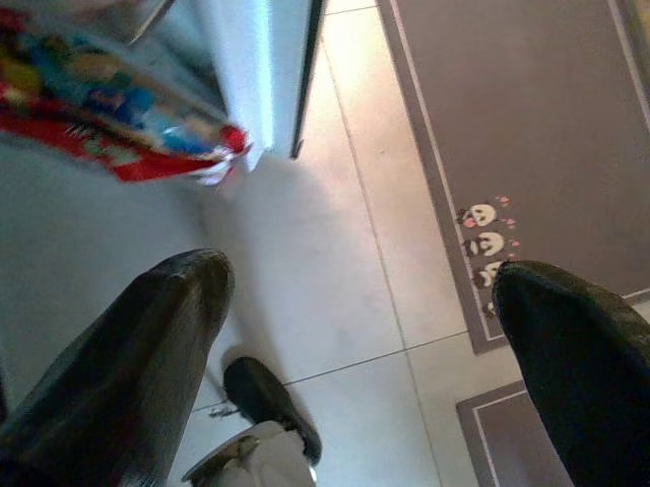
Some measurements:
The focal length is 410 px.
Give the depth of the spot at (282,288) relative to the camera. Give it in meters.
0.642 m
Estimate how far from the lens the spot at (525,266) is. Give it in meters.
0.088 m
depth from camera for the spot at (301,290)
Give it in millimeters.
646 mm
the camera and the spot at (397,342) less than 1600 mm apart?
Yes
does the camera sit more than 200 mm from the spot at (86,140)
Yes
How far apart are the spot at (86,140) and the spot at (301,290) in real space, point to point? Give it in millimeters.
391 mm
